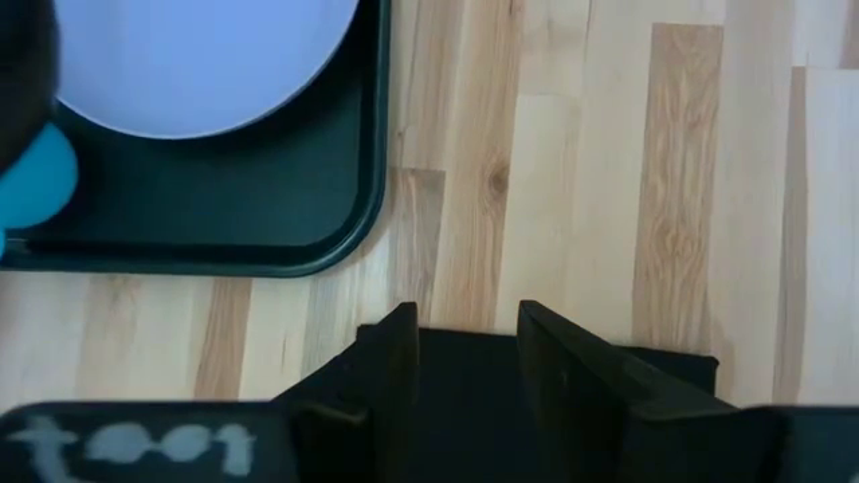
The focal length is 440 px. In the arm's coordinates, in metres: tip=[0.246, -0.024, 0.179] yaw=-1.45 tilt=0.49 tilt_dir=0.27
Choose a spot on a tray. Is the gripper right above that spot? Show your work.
Tray: at (251, 201)
Where the gripper would land: (470, 311)
Gap right in the image: about -0.156 m
Gap up in the image: about 0.078 m
Image right, in the arm's axes = (cos(yaw), sin(yaw)) = (cos(-1.45), sin(-1.45)) = (0.121, -0.993)
Image up, in the arm's axes = (-sin(yaw), cos(yaw)) = (0.993, 0.121)
Move = gap right * image right + gap up * image up = -0.156 * (0.121, -0.993) + 0.078 * (0.993, 0.121) = (0.059, 0.164) m
New position = tip + move = (0.246, -0.024) + (0.059, 0.164) = (0.305, 0.140) m
Length of the move = sqrt(0.059^2 + 0.164^2) = 0.174 m
Lined up (within 0.02 m)? 0.174 >= 0.02, so no
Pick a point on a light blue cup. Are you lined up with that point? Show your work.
Light blue cup: at (40, 180)
Where the gripper would land: (470, 311)
Gap right in the image: about -0.272 m
Gap up in the image: about 0.083 m
Image right, in the arm's axes = (cos(yaw), sin(yaw)) = (cos(-1.45), sin(-1.45)) = (0.121, -0.993)
Image up, in the arm's axes = (-sin(yaw), cos(yaw)) = (0.993, 0.121)
Move = gap right * image right + gap up * image up = -0.272 * (0.121, -0.993) + 0.083 * (0.993, 0.121) = (0.050, 0.280) m
New position = tip + move = (0.246, -0.024) + (0.050, 0.280) = (0.296, 0.256) m
Length of the move = sqrt(0.050^2 + 0.280^2) = 0.284 m
Lined up (within 0.02 m)? 0.284 >= 0.02, so no
